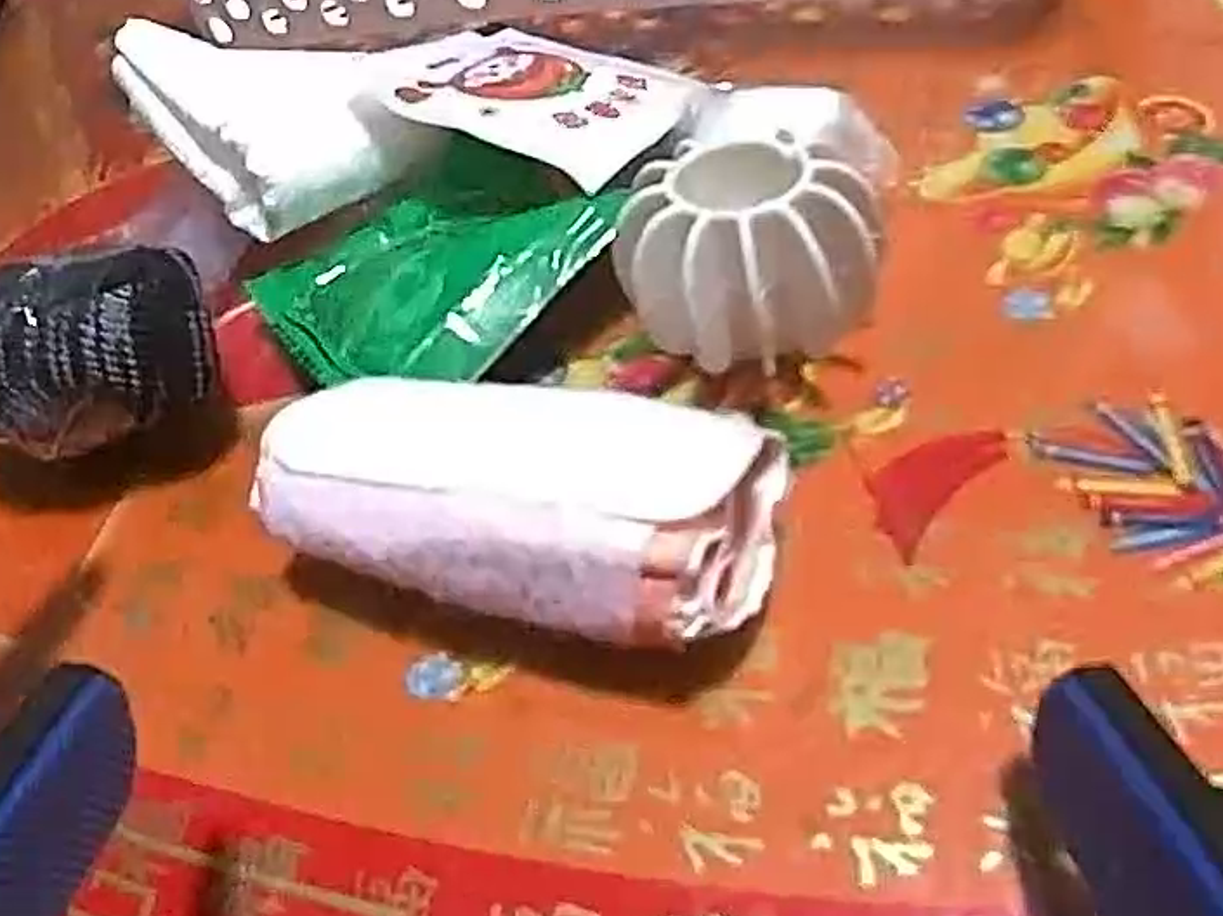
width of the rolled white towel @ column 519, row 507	0.03 metres
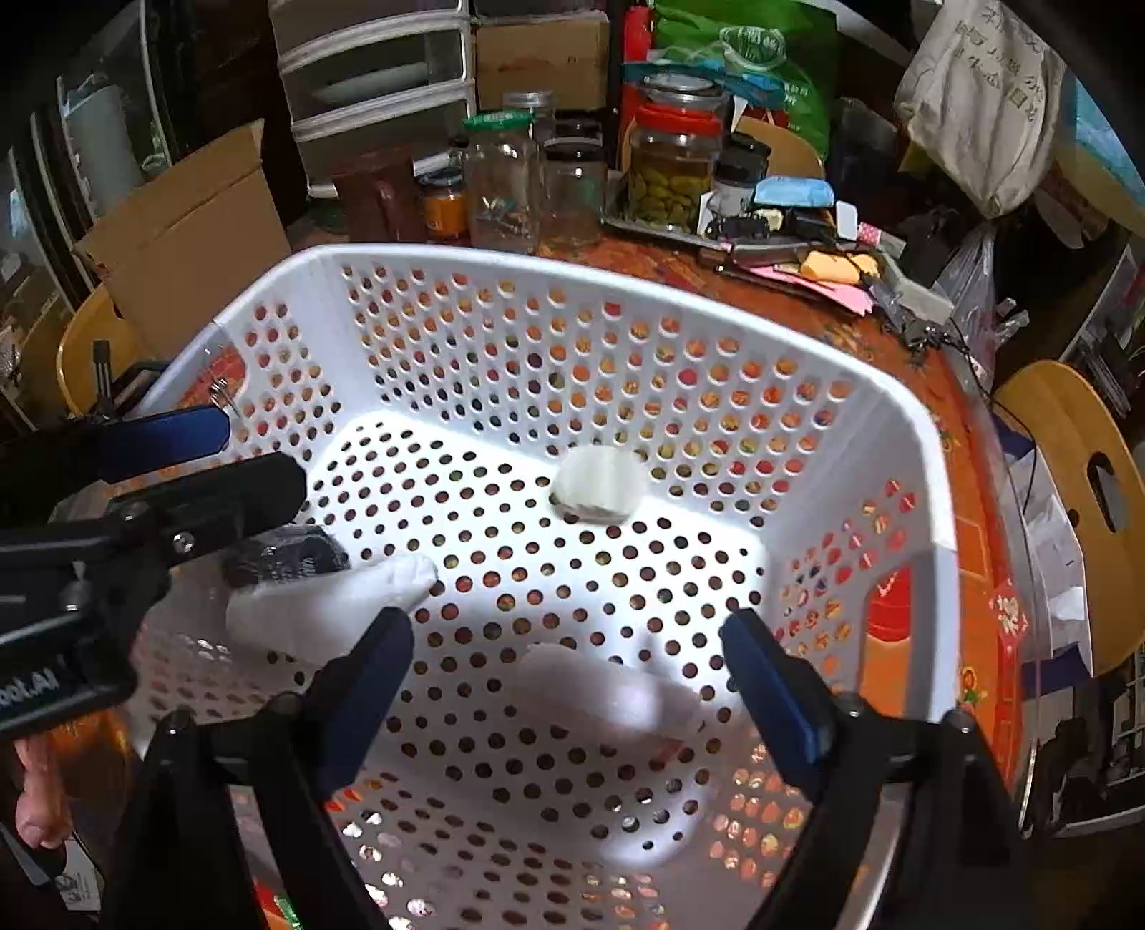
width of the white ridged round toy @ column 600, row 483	0.05 metres
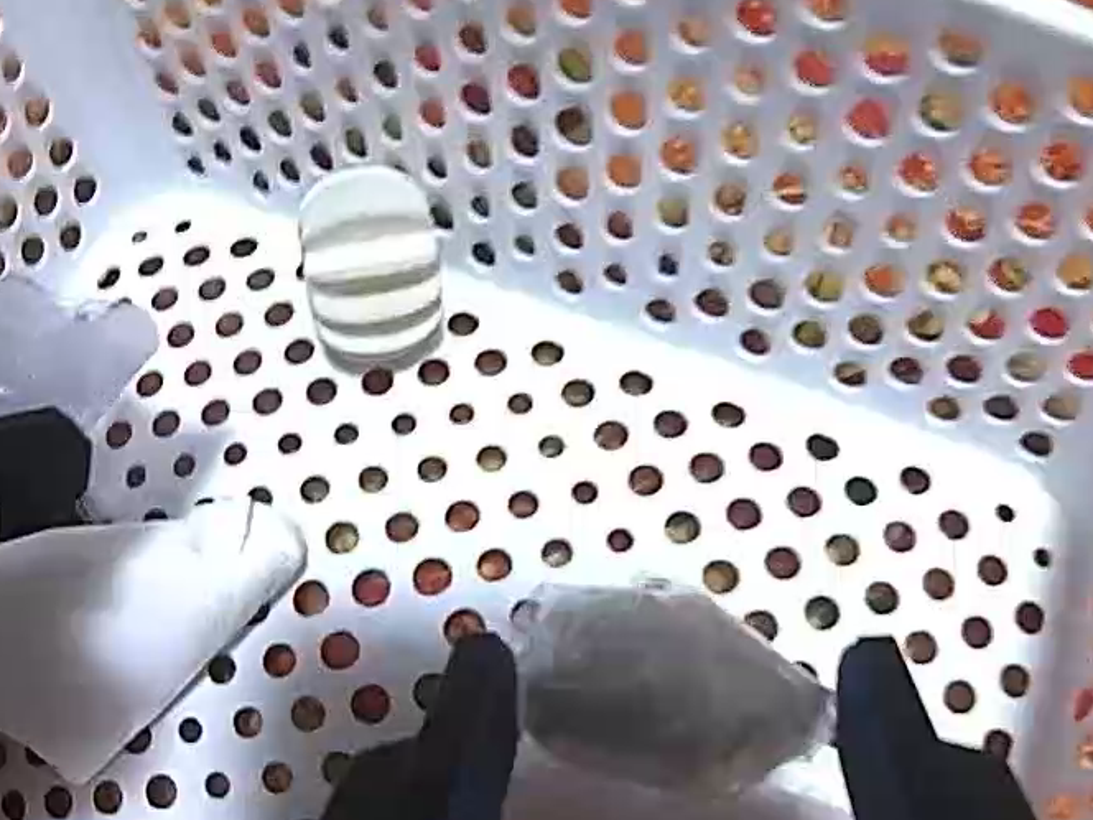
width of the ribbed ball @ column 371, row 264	0.03 metres
